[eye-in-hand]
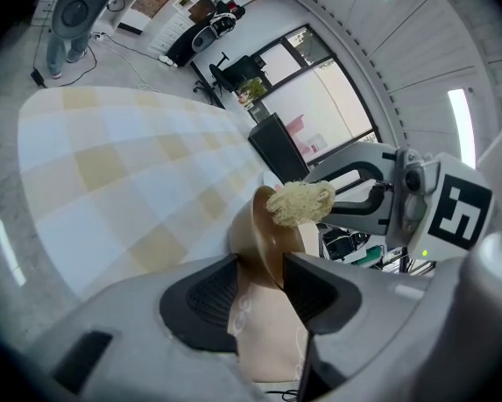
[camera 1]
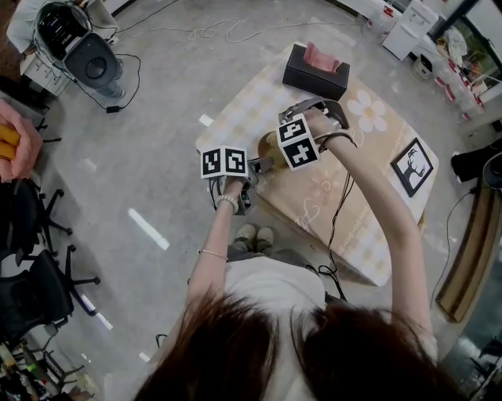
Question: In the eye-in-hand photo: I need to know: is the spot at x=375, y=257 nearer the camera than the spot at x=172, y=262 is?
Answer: No.

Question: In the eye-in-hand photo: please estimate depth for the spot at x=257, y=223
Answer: About 0.6 ft.

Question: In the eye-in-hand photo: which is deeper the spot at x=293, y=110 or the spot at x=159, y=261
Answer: The spot at x=293, y=110.

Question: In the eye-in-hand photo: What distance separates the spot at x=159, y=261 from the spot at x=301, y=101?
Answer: About 9.9 ft.

